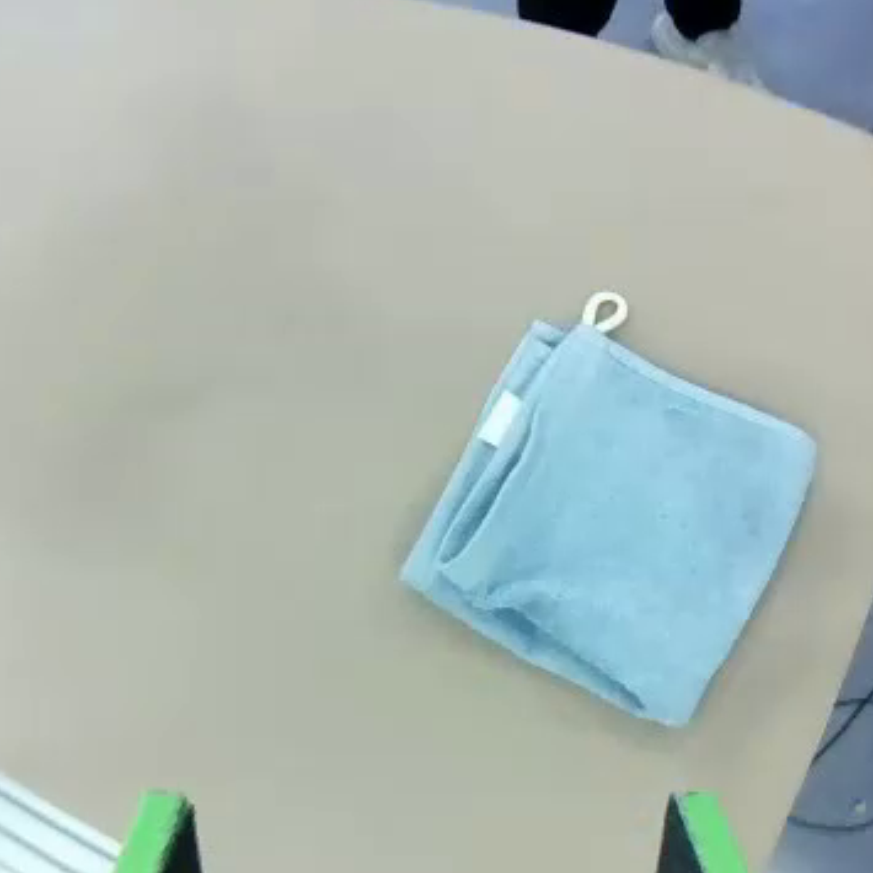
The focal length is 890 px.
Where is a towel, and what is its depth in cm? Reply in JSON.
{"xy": [616, 515], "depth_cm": 46.8}
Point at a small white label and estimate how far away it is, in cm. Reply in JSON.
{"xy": [507, 406], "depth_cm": 49.9}
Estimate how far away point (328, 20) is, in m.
0.552
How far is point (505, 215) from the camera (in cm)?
51.7
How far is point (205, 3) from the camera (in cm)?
57.2
